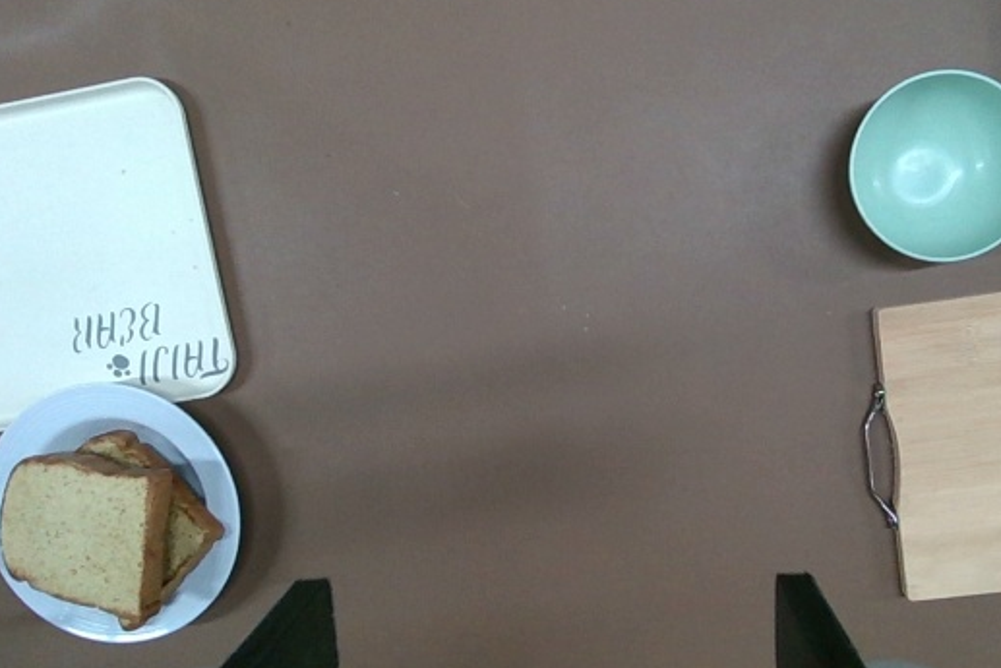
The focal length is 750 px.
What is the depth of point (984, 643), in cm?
60.0
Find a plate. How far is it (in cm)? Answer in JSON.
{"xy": [80, 413], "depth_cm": 60.6}
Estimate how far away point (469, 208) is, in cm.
60.0
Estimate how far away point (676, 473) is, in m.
0.608
